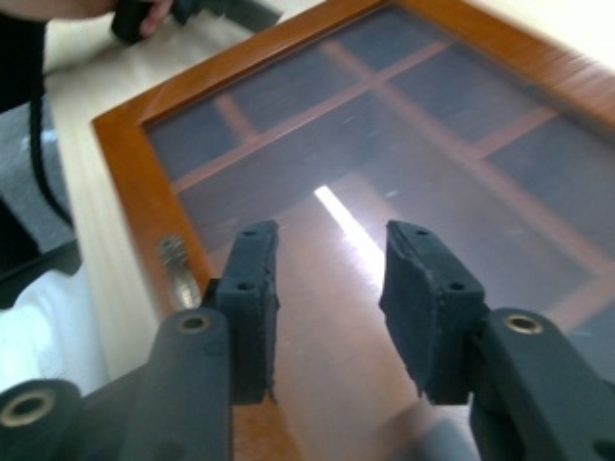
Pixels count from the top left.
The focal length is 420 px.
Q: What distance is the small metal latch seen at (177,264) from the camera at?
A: About 15.2 centimeters.
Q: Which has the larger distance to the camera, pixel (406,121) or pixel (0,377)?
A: Pixel (0,377).
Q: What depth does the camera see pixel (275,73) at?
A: About 22.1 centimeters.
